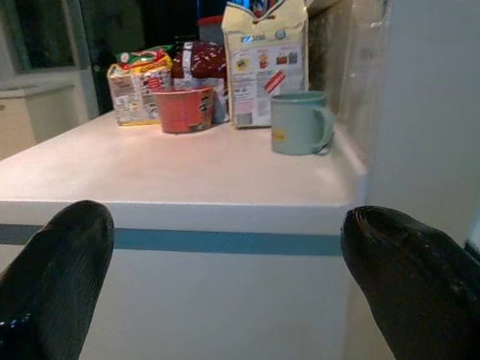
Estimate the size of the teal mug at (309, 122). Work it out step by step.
Real size ≈ 8.9 cm
Endpoints: (271, 123), (333, 122)
Apparent size = √((333 − 271)² + (123 − 122)²) = 62 px
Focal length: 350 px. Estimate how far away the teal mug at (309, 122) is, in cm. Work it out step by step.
Distance = focal length × real size / apparent size = 350 × 8.9 / 62 = 50.2 cm
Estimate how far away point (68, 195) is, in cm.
44.7
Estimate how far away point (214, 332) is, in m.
0.487
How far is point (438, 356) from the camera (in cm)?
6.5
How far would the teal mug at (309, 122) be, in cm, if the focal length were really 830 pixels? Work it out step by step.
Distance = focal length × real size / apparent size = 830 × 8.9 / 62 = 119.1 cm
